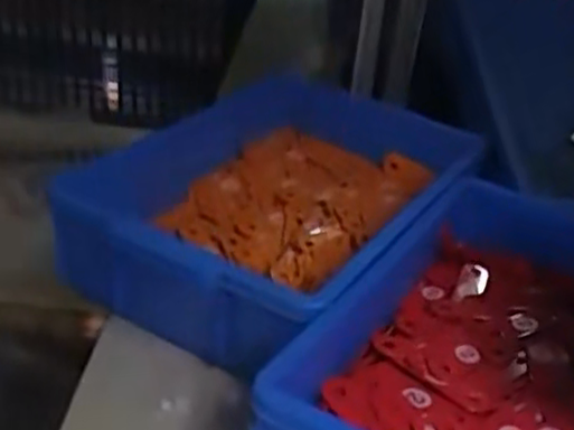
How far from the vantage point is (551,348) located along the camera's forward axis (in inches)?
22.59

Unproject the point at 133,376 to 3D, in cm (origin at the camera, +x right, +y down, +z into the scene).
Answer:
(-11.0, 11.6, 57.3)

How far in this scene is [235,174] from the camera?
0.785 m

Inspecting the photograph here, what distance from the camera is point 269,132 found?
2.626 feet

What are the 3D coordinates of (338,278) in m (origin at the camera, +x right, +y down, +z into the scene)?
(0.035, 0.043, 0.543)

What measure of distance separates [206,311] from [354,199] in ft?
0.816

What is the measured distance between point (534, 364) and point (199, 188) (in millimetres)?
360

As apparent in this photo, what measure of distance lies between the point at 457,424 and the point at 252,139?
385mm

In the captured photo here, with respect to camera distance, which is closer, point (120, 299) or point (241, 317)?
point (241, 317)

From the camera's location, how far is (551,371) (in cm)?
54.9

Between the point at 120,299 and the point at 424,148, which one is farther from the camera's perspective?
the point at 424,148

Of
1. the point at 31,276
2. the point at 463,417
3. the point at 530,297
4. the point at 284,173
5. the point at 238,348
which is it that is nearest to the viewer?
the point at 463,417

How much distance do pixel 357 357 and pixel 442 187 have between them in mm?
195

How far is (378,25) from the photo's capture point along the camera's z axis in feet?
2.950

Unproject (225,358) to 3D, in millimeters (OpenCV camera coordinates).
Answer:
(-45, 105, 586)

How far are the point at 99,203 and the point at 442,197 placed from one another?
27.7 centimetres

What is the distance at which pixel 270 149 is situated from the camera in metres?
0.803

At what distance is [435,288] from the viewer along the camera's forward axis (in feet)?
2.110

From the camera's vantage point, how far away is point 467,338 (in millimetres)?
573

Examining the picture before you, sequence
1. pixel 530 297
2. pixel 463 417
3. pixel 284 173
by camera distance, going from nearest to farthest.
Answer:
pixel 463 417 < pixel 530 297 < pixel 284 173

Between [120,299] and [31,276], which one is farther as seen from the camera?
[31,276]

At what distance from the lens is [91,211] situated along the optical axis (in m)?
0.573

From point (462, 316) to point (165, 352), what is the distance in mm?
225
